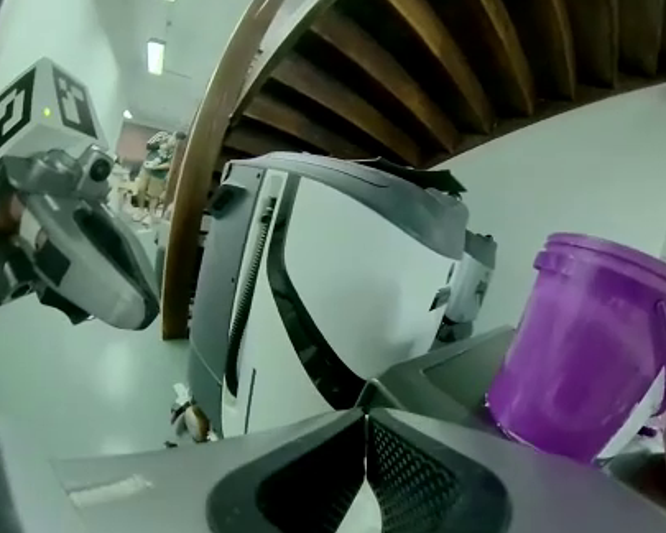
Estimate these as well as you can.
Operator: What's the z-distance of pixel x=387, y=310 from the camera?
Robot: 419 millimeters
Operator: Check: pixel x=224, y=194 nearer than 300 millimeters to camera?
Robot: no
Operator: Determine the distance from pixel x=377, y=79 to pixel x=185, y=364.
Robot: 1697 millimeters
Operator: Pixel x=224, y=194 from pixel x=300, y=415, distance?
Robot: 536 millimeters
Operator: Depth to pixel x=377, y=79, please.
Robot: 1013 millimeters
Operator: If you measured from the camera, how much farther would pixel x=240, y=139 be than pixel x=300, y=415?
Robot: 908 millimeters
